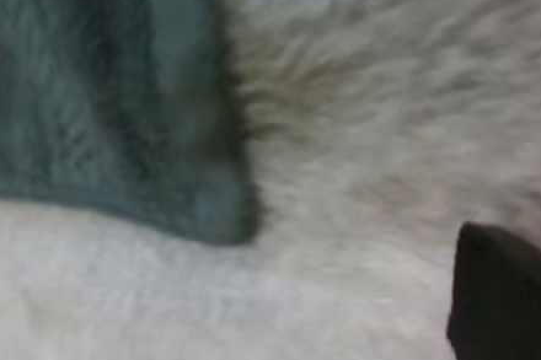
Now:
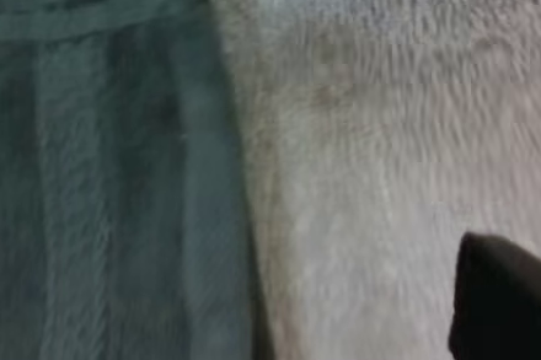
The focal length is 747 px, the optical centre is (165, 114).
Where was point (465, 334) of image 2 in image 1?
on the gripper
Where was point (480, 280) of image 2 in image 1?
on the gripper
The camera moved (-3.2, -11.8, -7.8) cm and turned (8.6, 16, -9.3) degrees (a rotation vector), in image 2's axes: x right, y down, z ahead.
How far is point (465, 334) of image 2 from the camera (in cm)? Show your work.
In image 1: it moves with the camera, so can't triangulate
Depth by eye: about 8.3 cm
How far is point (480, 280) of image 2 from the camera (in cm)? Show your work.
In image 1: it moves with the camera, so can't triangulate
Depth by eye: about 7.8 cm
